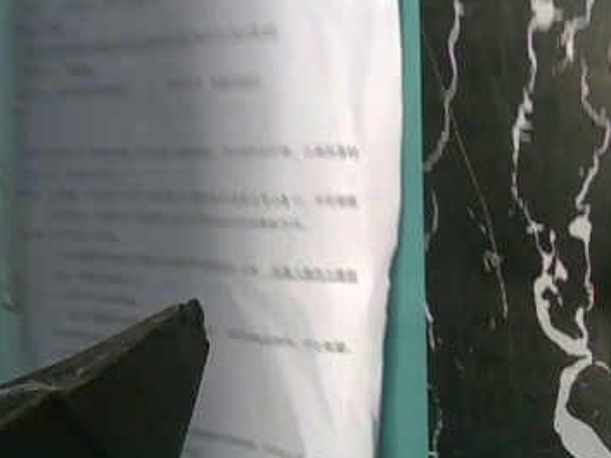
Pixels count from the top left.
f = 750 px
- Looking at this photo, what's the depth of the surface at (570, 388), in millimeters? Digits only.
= 233
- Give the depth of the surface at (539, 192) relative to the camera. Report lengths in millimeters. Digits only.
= 233
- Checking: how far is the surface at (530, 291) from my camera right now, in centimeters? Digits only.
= 23.7
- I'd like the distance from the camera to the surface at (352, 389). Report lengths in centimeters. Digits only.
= 27.4
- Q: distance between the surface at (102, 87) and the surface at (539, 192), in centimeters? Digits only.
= 18.8
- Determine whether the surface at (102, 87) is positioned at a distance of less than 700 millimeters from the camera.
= yes
